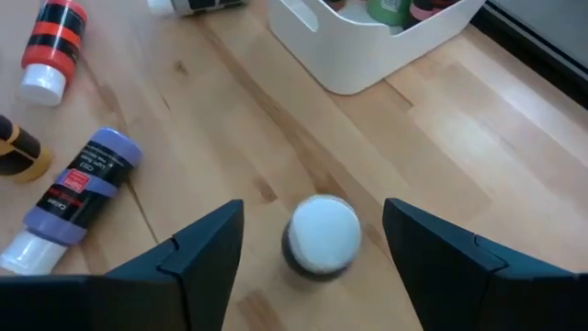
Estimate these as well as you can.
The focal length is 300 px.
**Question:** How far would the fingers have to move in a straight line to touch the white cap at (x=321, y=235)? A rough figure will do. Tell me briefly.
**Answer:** From the fingertips, the distance to the white cap at (x=321, y=235) comes to 0.01 metres.

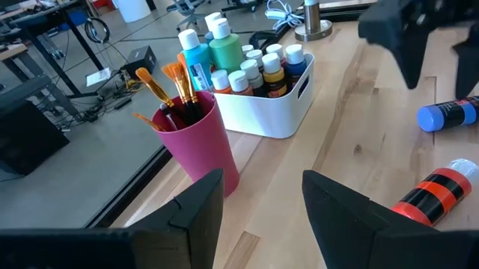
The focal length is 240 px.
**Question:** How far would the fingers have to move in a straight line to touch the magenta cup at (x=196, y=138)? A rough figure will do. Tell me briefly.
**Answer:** From the fingertips, the distance to the magenta cup at (x=196, y=138) comes to 0.15 metres.

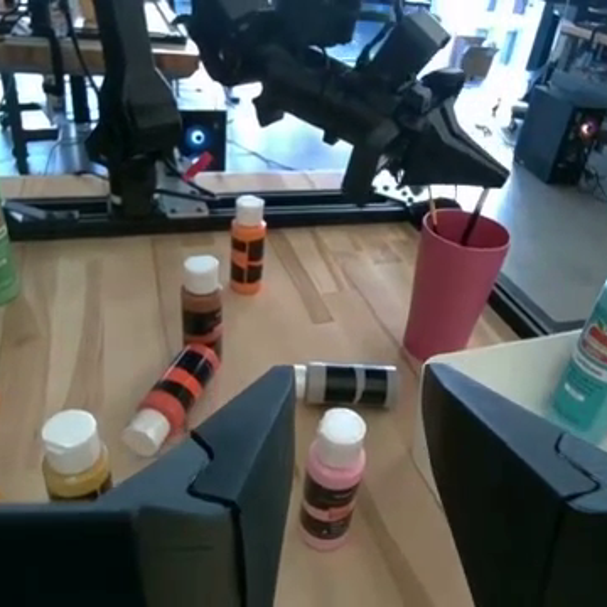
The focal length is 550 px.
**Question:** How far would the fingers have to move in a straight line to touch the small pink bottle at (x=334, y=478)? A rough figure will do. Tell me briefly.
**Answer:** From the fingertips, the distance to the small pink bottle at (x=334, y=478) comes to 0.22 metres.

